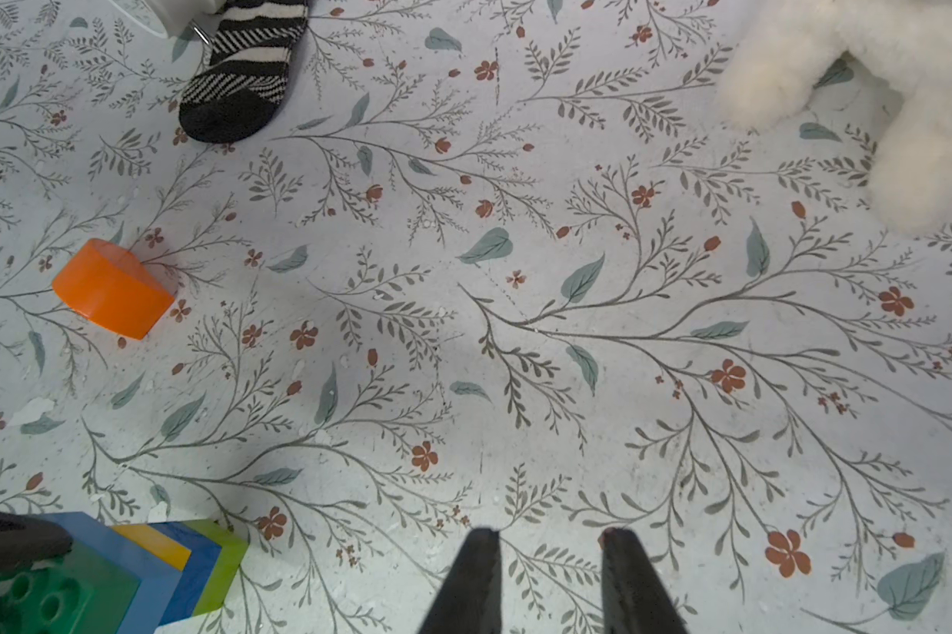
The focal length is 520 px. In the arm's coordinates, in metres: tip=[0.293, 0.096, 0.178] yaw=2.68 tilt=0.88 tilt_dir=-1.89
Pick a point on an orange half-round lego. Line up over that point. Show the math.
Orange half-round lego: pixel (114, 290)
Spot straight below the gripper: (613, 528)
Gap right in the picture: about -0.294 m
Gap up in the picture: about 0.118 m
Picture right, in the arm's axes = (cos(yaw), sin(yaw)) = (cos(2.68), sin(2.68)) = (-0.895, 0.445)
Picture up, in the arm's axes = (-sin(yaw), cos(yaw)) = (-0.445, -0.895)
Move = gap right * picture right + gap up * picture up = -0.294 * (-0.895, 0.445) + 0.118 * (-0.445, -0.895) = (0.211, -0.236) m
Target = tip + move = (0.293, 0.096) + (0.211, -0.236) = (0.504, -0.140) m
Length of the move = sqrt(0.211^2 + (-0.236)^2) = 0.317 m
Lined up to begin with (within 0.02 m)? 0.317 >= 0.02, so no
